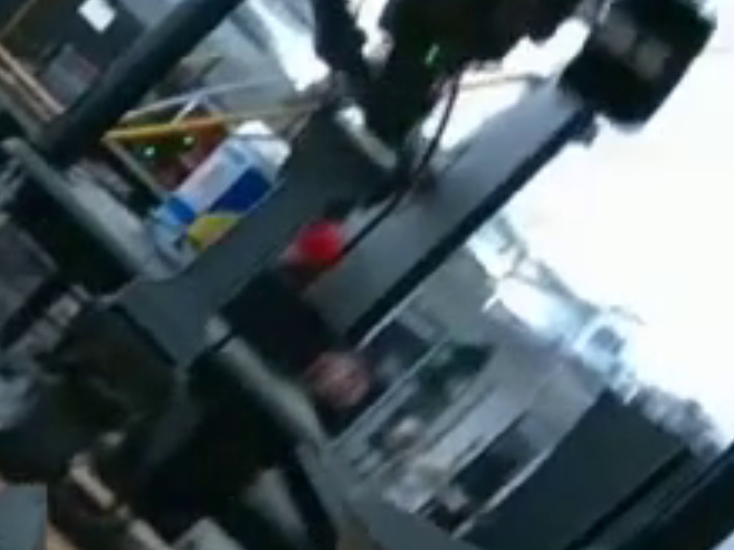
[INFO] the point at (564, 293)–the point at (182, 31) distance (feet): 11.0
[INFO] the point at (293, 404) camera distance (feet): 3.9
[INFO] the point at (85, 417) camera range (feet): 2.5
[INFO] range to the point at (182, 31) (feet): 3.6
